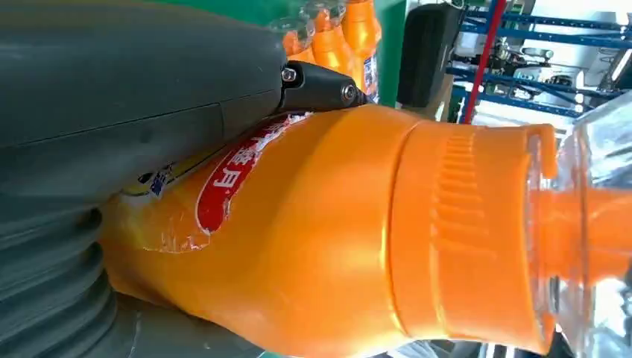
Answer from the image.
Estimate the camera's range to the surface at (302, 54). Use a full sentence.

From the viewpoint of this photo, the surface at (302, 54) is 392 millimetres away.

